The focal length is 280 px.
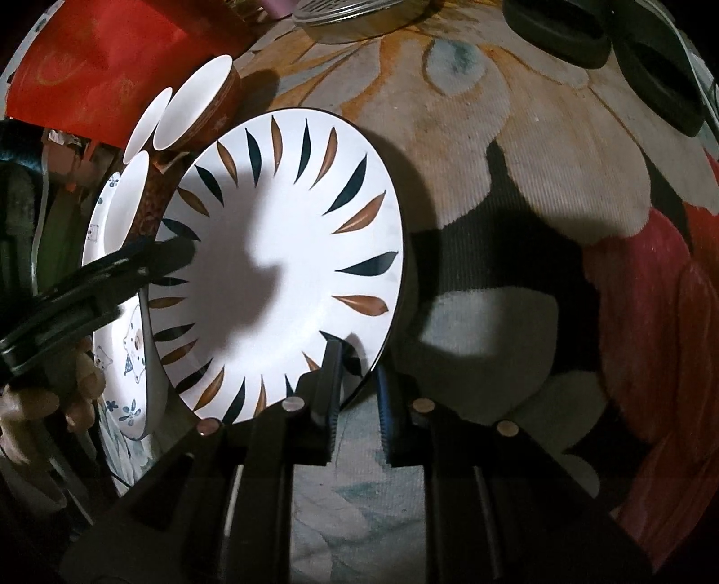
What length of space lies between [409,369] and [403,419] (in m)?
0.06

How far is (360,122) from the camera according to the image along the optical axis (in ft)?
0.51

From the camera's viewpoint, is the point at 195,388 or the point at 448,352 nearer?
the point at 448,352

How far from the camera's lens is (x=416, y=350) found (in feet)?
0.42

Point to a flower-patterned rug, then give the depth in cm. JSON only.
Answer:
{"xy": [561, 148], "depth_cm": 10.7}

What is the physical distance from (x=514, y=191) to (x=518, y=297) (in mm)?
54

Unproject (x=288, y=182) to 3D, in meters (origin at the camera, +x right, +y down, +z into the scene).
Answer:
(-0.041, -0.065, 0.161)

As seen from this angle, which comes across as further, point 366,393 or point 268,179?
point 268,179

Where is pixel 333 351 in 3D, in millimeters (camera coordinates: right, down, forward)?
(-9, 27, 112)

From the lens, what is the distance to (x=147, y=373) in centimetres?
15.8

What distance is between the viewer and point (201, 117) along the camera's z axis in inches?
6.29

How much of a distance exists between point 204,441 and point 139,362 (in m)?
0.25

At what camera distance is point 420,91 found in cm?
14.3

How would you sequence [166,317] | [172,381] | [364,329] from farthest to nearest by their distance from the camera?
[166,317]
[172,381]
[364,329]

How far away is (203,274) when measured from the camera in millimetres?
187

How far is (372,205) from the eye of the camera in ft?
0.42

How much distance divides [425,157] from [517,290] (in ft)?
0.28

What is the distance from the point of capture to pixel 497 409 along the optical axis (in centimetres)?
11.0
